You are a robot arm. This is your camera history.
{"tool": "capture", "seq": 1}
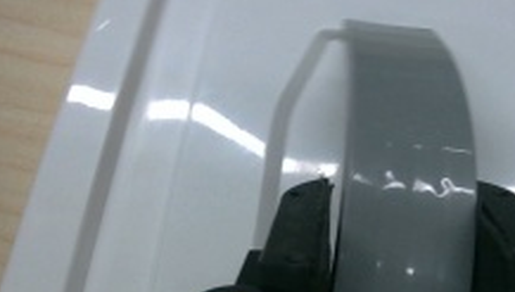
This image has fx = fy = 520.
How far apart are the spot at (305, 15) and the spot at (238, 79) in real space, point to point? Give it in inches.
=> 1.2 in
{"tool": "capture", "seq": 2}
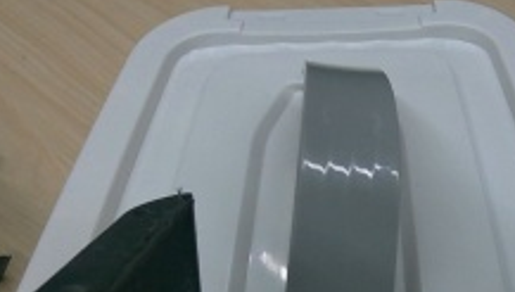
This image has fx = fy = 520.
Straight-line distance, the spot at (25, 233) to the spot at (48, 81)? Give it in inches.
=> 5.0 in
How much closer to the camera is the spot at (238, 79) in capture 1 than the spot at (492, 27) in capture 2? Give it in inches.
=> 2.9 in
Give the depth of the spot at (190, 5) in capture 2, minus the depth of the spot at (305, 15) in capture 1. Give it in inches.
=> 11.3 in
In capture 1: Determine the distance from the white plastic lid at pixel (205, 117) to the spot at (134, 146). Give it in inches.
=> 0.9 in
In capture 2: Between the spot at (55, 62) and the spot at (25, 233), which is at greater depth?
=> the spot at (55, 62)
